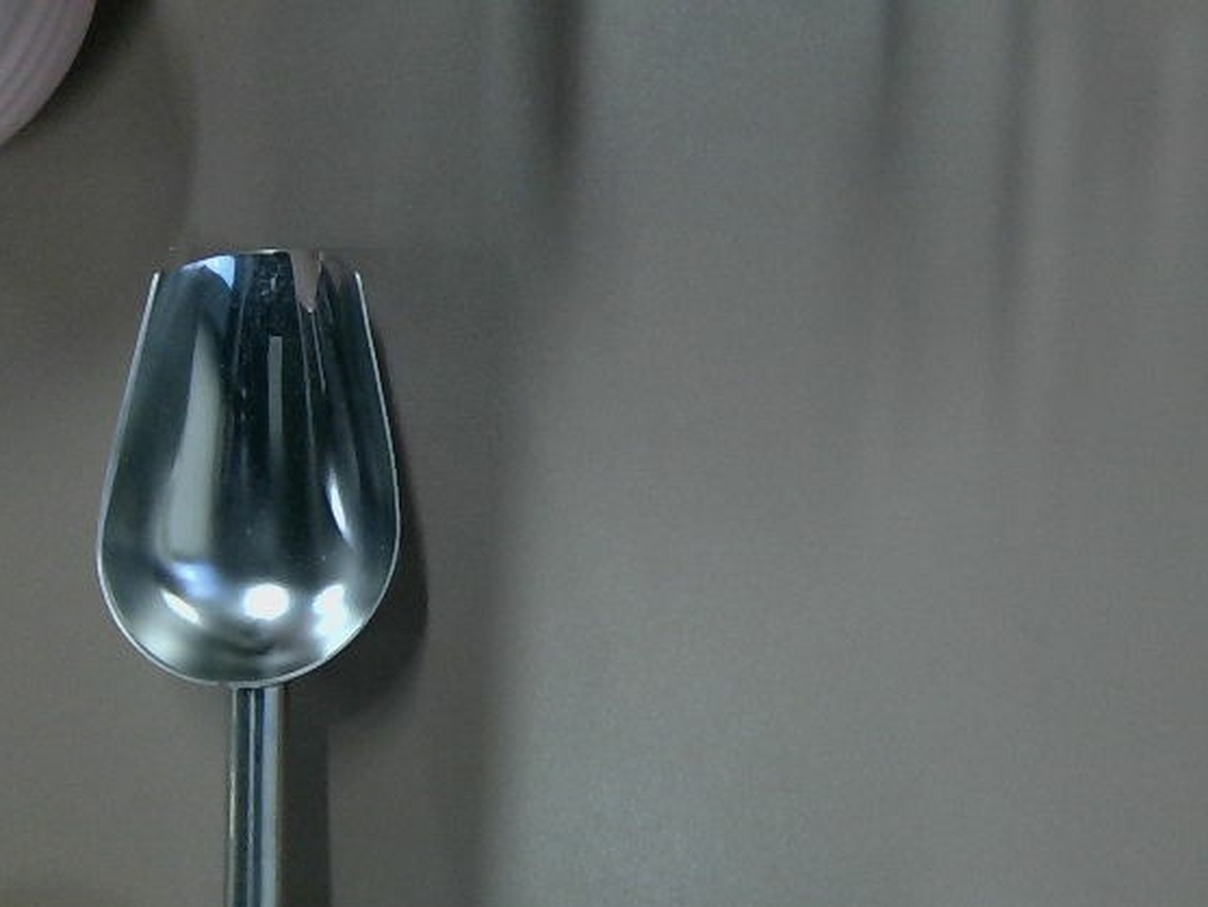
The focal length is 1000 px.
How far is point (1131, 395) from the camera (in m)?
0.354
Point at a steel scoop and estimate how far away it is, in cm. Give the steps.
Location: (248, 543)
Edges: (103, 591), (357, 633)
Size in pixels = √((357 - 103)² + (633 - 591)²) = 257 px
True size ≈ 8.2 cm
Depth = focal length · true size / size in pixels = 1000 · 8.2 / 257 = 31.9 cm
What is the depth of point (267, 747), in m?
0.324
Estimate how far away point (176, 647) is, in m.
0.322
